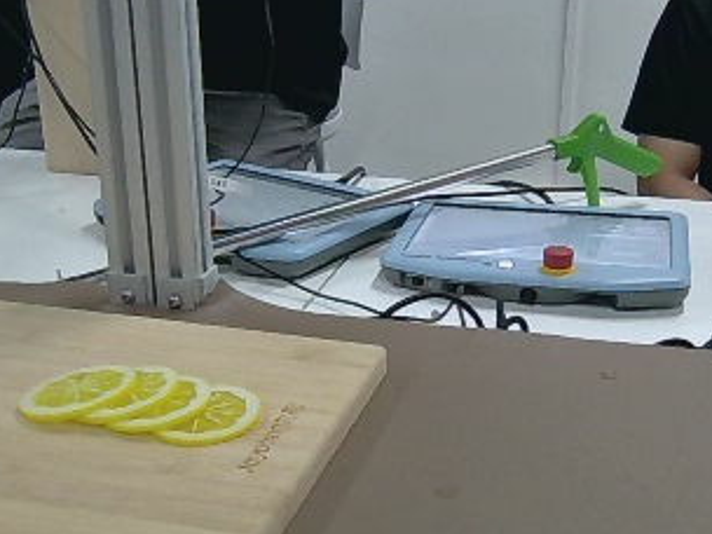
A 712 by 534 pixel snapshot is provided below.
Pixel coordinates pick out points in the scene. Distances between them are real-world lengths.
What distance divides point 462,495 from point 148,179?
0.303 metres

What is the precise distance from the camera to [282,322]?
70.2cm

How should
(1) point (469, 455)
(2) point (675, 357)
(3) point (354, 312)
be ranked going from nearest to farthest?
(1) point (469, 455) < (2) point (675, 357) < (3) point (354, 312)

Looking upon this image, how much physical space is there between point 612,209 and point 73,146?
689 millimetres

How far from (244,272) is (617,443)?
1.894 feet

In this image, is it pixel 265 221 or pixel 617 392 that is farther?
pixel 265 221

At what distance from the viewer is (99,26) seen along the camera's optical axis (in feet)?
2.213

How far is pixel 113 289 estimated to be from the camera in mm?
733

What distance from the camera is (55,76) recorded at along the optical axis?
1407 mm

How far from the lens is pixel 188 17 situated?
67.0cm

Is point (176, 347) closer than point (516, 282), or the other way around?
point (176, 347)

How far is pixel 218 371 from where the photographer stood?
61.4 cm

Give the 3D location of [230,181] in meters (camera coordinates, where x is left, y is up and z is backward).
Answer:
(0.142, 0.097, -1.273)

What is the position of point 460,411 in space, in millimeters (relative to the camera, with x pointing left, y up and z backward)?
(-58, -81, -601)

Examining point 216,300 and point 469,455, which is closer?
point 469,455

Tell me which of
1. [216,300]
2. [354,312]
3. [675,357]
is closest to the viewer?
[675,357]

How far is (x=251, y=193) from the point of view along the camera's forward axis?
123.4cm

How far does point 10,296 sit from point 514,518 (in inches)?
16.11

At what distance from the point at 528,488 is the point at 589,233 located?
0.634 metres

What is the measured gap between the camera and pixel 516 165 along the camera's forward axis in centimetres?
120.5

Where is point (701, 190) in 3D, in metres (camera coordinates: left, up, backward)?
(-0.497, 0.111, -1.528)

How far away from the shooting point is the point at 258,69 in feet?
5.598

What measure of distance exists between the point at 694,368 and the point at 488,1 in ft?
6.543
